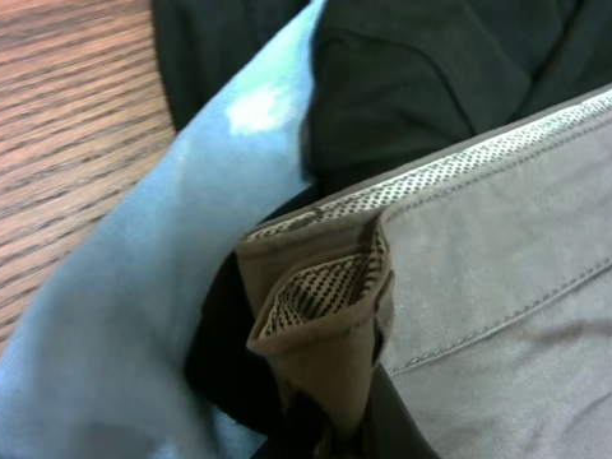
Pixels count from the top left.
Operator: Which way should I slide the picture under the crop box to centre the black garment at pixel (212, 32), right or left?
Robot: right
Operator: If the black garment at pixel (212, 32) were pushed directly toward the centre of the photo, which way would it move in the image, right or left?
Robot: right
